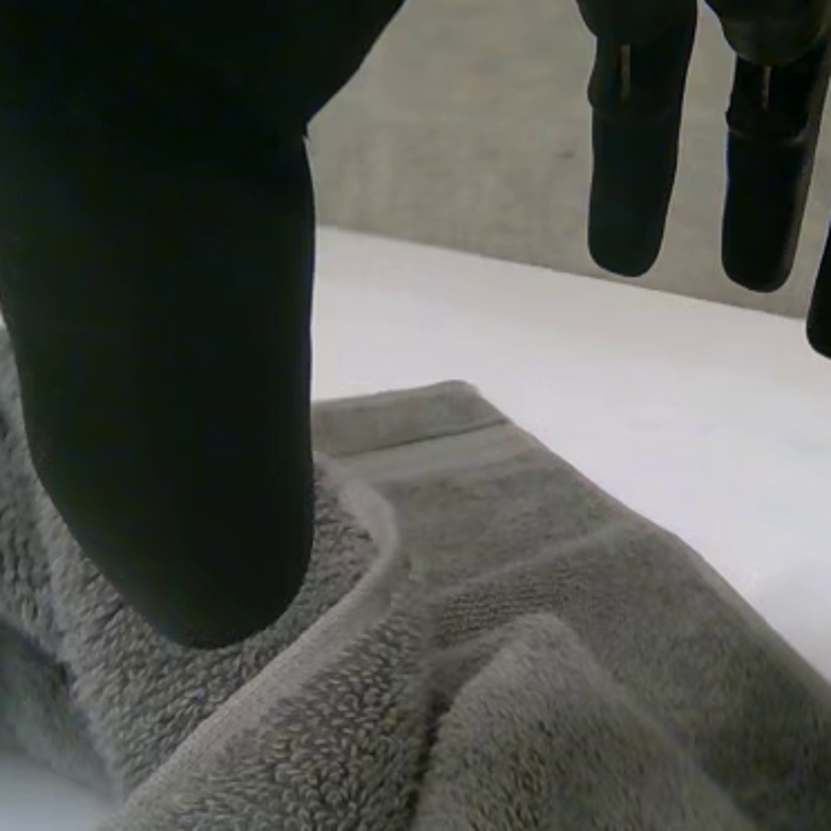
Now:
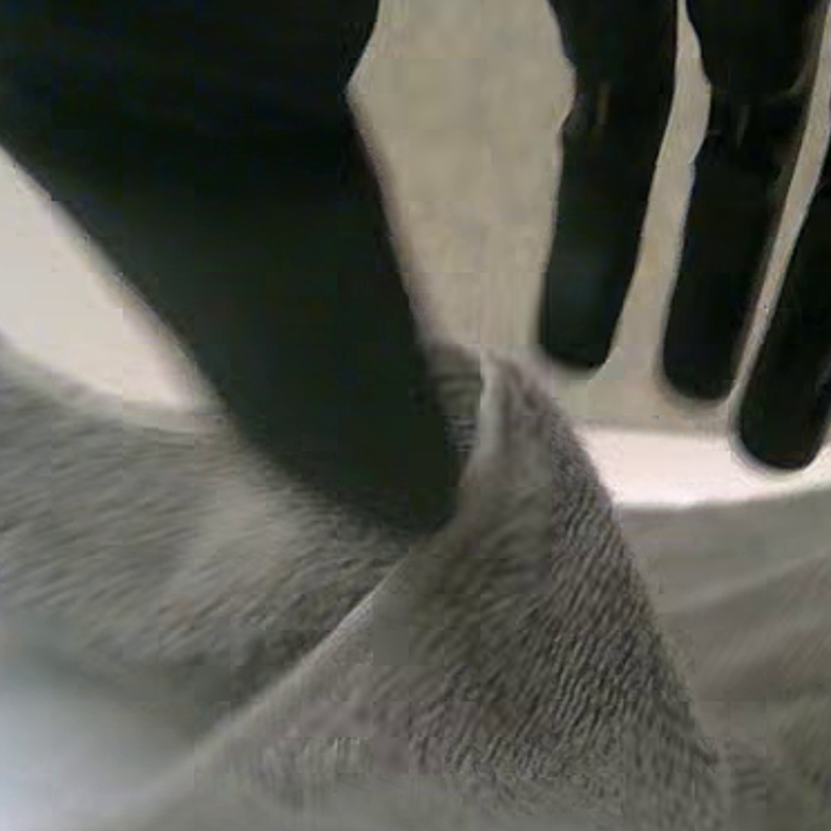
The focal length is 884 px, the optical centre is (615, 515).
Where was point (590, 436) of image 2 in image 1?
[594, 291]
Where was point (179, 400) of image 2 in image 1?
hidden
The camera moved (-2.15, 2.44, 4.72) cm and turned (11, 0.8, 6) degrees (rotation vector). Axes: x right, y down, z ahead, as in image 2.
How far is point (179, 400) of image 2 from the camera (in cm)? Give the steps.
In image 1: hidden, so can't triangulate
Depth by eye ≈ 84.1 cm
